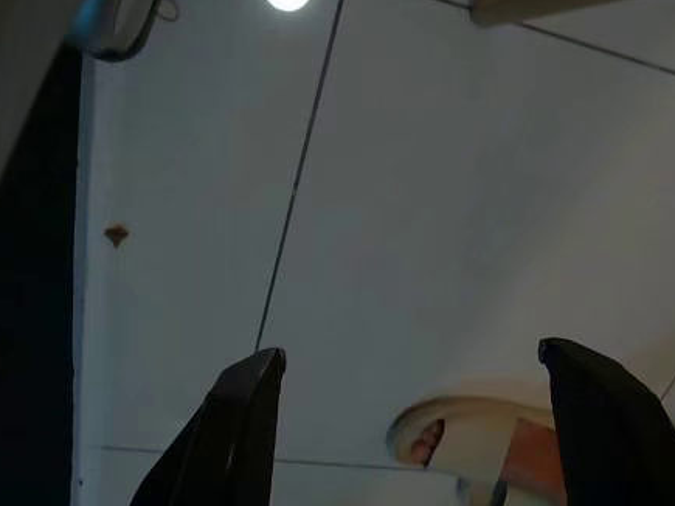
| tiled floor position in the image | (486,157) |
